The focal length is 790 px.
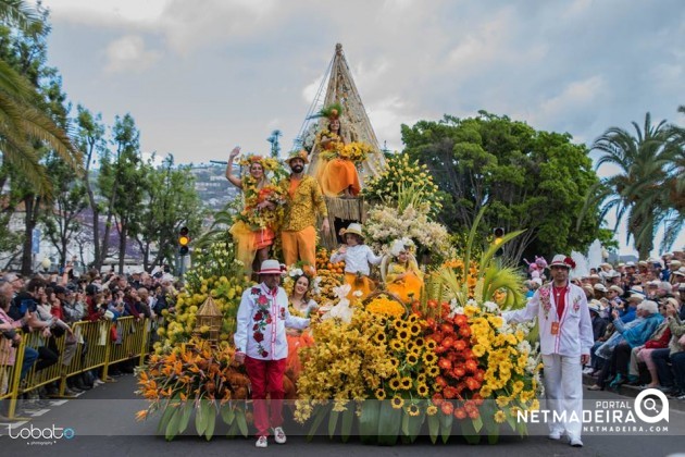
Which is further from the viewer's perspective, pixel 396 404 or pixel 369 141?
pixel 369 141

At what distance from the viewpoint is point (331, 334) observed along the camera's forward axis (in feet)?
27.4

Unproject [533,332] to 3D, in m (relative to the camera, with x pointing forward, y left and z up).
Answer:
(9.62, -2.32, -1.26)

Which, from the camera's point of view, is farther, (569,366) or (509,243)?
(509,243)

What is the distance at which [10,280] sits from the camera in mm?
11547

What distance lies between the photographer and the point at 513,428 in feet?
27.2

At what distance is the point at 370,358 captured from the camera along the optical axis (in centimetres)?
825

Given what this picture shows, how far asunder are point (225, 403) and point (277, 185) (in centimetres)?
580

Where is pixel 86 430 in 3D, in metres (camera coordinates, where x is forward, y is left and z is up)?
(9.44, 3.06, -2.41)

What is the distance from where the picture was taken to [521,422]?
27.5 feet

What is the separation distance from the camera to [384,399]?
322 inches

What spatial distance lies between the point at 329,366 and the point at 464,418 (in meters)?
1.53

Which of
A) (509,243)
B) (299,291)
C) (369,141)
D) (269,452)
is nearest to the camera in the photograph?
(269,452)

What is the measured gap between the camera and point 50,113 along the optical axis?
16562 mm

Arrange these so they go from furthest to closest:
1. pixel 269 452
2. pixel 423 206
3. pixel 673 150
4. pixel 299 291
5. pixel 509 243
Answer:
1. pixel 509 243
2. pixel 673 150
3. pixel 423 206
4. pixel 299 291
5. pixel 269 452

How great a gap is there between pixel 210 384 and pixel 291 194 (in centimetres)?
549

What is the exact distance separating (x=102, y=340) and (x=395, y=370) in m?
7.93

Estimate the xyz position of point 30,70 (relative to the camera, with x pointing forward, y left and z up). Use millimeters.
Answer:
(28734, 11326, 5752)

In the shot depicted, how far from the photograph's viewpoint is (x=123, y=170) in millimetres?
42531

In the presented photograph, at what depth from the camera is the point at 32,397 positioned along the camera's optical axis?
11.7m

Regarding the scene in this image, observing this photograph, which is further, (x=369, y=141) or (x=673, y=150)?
(x=673, y=150)

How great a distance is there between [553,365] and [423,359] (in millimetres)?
1655

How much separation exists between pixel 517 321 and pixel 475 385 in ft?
4.30
